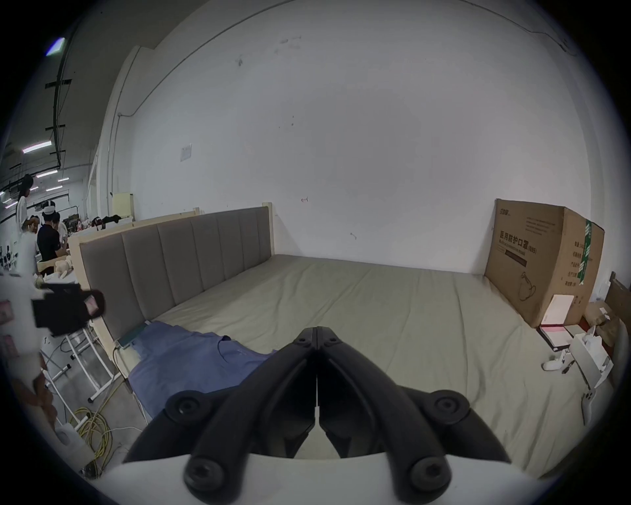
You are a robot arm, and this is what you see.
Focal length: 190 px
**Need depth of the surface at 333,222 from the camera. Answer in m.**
1.169 m

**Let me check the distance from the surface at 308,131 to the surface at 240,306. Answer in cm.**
110.3 cm

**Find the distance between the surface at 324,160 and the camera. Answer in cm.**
107.9 cm

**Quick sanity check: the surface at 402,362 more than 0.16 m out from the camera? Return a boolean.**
true

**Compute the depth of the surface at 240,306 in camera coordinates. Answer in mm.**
664 mm

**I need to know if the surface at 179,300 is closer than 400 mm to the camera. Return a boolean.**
false

